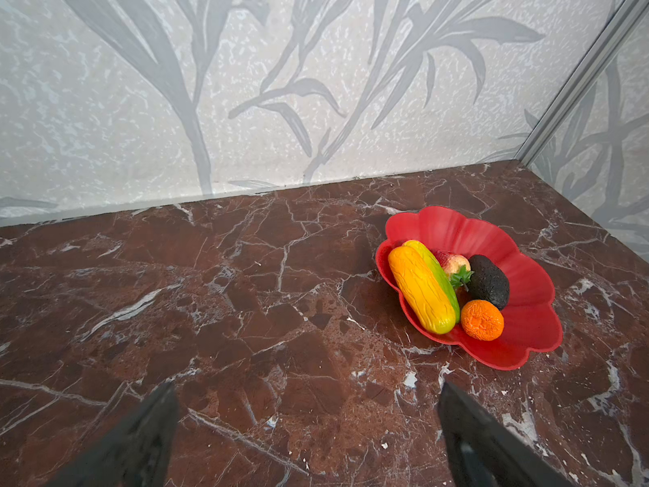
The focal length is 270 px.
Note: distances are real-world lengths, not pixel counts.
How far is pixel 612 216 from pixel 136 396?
3.053 feet

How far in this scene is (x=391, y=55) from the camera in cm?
47.5

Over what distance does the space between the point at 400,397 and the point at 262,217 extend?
33.1 centimetres

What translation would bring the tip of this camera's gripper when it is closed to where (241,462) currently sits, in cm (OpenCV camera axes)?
(-7.8, 15.5, 17.6)

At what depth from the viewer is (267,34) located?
38.7 centimetres

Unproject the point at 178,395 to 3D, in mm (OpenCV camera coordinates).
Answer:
(-164, 159, 296)

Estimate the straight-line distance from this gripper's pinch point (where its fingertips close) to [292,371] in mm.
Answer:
258

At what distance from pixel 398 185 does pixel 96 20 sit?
53.7 centimetres

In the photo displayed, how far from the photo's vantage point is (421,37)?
1.549 ft

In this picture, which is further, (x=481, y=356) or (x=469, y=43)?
(x=469, y=43)

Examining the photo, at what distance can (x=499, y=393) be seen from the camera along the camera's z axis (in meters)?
0.356

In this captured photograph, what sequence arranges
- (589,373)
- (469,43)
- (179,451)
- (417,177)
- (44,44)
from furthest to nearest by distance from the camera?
1. (417,177)
2. (469,43)
3. (589,373)
4. (44,44)
5. (179,451)

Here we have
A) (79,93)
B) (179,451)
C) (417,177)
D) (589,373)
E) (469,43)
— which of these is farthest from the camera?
(417,177)

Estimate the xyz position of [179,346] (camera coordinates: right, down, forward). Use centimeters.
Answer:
(-18.0, 11.9, 32.8)

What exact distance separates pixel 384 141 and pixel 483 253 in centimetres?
28.4

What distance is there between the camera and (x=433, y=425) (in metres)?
0.321

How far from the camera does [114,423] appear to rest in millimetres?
272

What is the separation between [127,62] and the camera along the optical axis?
349mm

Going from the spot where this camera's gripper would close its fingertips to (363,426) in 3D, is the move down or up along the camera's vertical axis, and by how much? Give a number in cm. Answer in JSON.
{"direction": "down", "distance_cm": 14.0}

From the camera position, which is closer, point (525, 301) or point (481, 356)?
point (481, 356)

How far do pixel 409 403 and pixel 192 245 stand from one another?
36.9 cm

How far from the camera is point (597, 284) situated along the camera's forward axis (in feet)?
1.652

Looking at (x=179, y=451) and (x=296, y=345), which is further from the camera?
(x=296, y=345)

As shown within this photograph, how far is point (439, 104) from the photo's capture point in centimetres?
58.0

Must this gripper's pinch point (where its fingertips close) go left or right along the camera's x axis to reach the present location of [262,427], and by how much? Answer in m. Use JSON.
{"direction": "left", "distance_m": 0.061}

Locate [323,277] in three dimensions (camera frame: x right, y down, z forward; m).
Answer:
(-0.003, 0.050, 0.424)

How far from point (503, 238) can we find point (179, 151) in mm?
560
